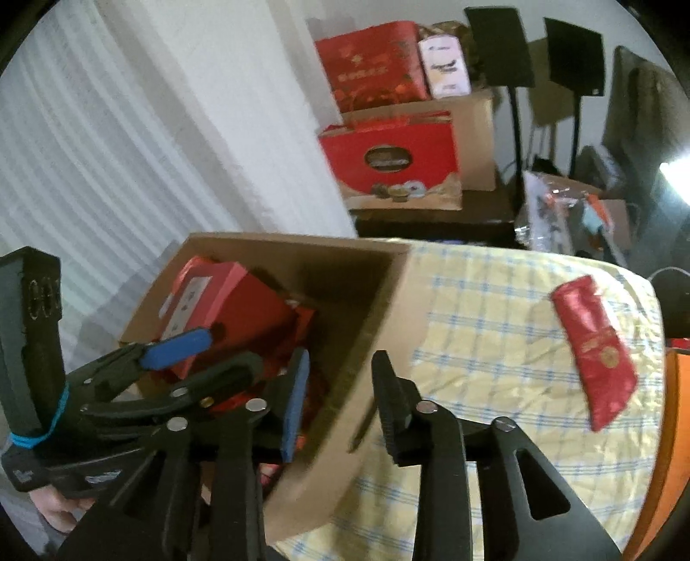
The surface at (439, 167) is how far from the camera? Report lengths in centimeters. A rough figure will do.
~53 cm
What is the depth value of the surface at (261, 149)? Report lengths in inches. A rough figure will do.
~15 in
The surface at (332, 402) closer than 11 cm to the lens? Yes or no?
no
